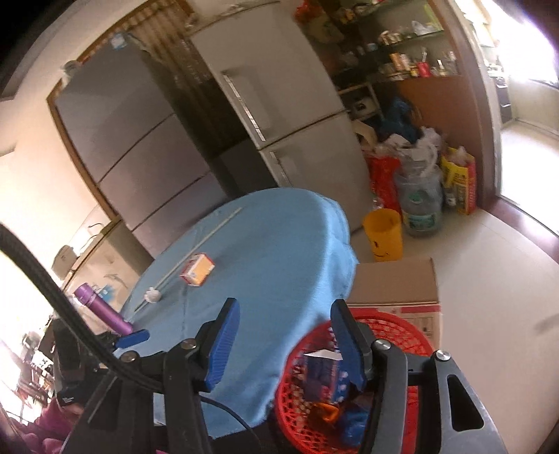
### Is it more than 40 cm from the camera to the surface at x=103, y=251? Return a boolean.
True

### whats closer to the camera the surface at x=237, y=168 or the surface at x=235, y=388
Looks like the surface at x=235, y=388.

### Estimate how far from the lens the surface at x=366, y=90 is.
Estimated at 119 cm.

